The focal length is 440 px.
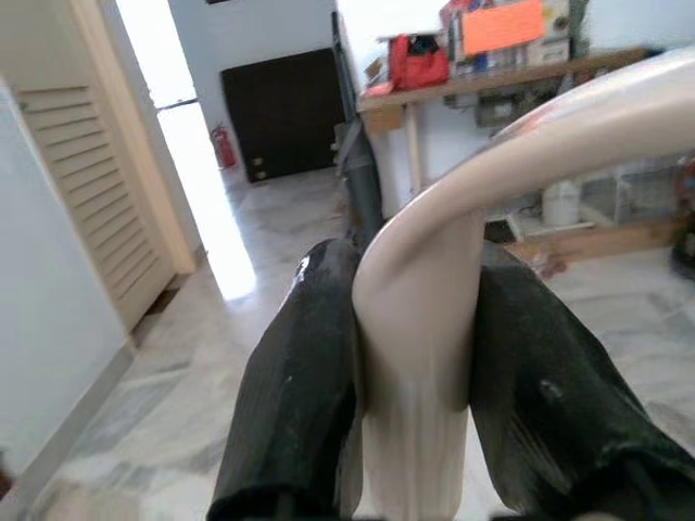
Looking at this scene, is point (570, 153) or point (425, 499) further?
point (425, 499)

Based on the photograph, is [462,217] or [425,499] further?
[425,499]

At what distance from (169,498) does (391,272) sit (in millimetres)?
1197

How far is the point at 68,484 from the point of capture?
1.105 meters

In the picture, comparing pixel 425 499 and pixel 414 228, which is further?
pixel 425 499

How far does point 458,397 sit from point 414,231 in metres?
0.040

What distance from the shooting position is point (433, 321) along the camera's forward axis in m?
0.067

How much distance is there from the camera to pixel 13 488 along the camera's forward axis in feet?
3.383

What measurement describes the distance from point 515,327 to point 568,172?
0.023 meters

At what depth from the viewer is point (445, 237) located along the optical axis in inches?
2.29

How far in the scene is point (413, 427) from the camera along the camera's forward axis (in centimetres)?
7.8

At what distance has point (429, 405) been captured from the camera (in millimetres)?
76

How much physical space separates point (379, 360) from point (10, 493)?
4.462 ft

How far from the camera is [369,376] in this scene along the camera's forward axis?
72 mm

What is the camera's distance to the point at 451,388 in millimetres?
77

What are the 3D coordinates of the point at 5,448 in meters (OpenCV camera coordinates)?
(-0.809, 0.467, 1.029)

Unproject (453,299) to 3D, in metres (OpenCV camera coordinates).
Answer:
(0.016, 0.007, 0.066)

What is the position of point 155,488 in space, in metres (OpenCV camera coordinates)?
(-0.467, 0.575, 1.047)

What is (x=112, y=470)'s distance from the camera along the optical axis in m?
1.118
